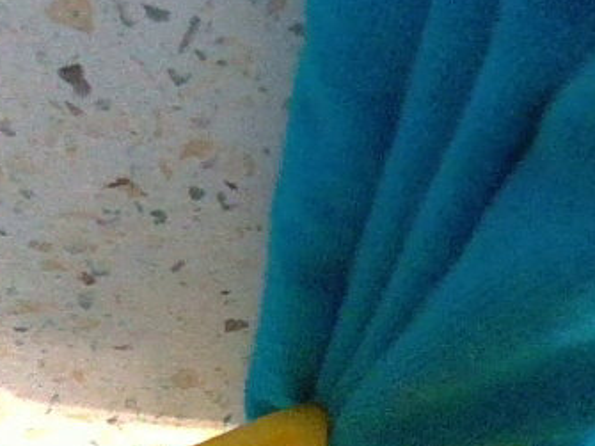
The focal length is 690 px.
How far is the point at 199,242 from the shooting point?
0.079 meters

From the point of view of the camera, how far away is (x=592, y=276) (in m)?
0.067

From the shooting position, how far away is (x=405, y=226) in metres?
0.072

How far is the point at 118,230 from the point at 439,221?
3.5cm

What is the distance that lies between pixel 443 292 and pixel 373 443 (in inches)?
0.79

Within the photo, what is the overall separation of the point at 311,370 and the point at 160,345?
0.064 feet

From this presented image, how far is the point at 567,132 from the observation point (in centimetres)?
6.4

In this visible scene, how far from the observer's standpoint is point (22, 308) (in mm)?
84

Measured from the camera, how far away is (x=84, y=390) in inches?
3.66

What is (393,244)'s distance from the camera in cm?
7.3

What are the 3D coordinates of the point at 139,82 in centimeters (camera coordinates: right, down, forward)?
(-1.5, -1.4, 6.7)

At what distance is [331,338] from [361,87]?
0.030m

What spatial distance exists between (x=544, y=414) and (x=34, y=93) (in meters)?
0.064

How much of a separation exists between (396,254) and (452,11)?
2.6 centimetres

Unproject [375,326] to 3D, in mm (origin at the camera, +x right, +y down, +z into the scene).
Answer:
(9, 11, 76)

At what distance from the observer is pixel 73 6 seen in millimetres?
63

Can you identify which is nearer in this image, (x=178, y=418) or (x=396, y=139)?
(x=396, y=139)

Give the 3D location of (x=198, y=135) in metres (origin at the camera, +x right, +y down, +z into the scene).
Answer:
(-0.010, -0.009, 0.071)

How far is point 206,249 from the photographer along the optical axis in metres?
0.080
